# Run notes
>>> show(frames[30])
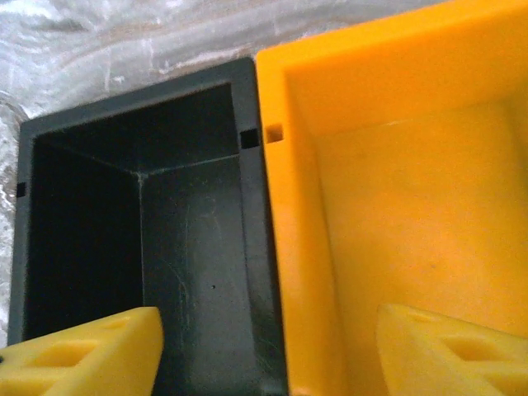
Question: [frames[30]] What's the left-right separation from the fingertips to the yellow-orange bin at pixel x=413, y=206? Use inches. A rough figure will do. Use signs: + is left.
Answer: -3

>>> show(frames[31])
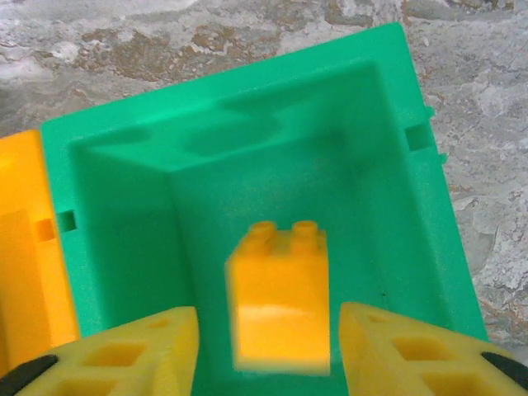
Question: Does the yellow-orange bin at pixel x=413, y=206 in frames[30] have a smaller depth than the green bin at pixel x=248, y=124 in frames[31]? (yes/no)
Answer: no

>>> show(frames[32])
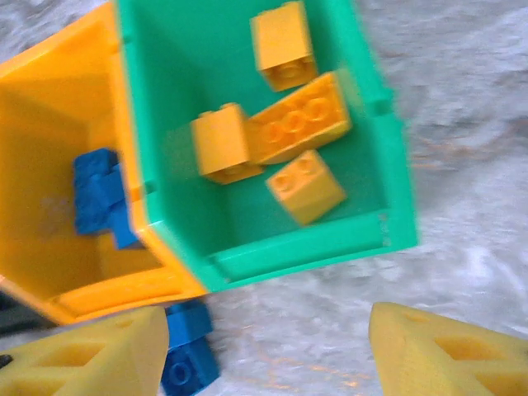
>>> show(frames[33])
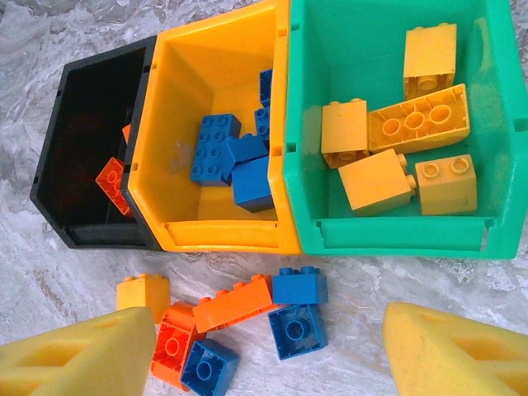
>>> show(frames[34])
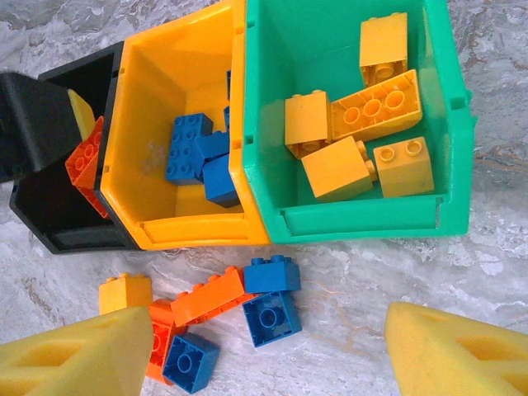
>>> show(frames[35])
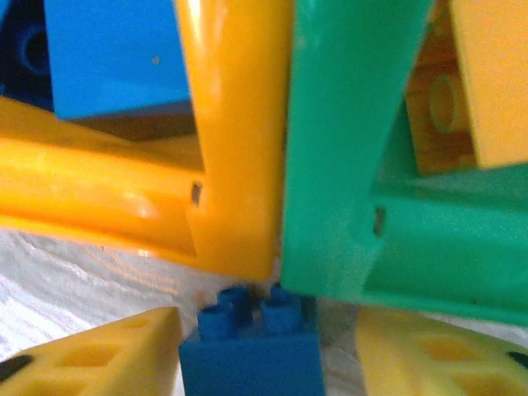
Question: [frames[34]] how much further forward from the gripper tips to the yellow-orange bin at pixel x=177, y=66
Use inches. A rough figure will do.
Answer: 10

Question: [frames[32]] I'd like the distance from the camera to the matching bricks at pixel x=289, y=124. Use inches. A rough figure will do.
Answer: 8

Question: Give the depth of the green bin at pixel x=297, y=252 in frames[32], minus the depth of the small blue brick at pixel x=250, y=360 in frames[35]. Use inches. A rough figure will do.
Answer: 4

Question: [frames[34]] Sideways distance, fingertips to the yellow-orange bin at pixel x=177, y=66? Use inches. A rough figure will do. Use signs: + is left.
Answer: 3

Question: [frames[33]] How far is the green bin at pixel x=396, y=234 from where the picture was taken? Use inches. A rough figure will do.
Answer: 8

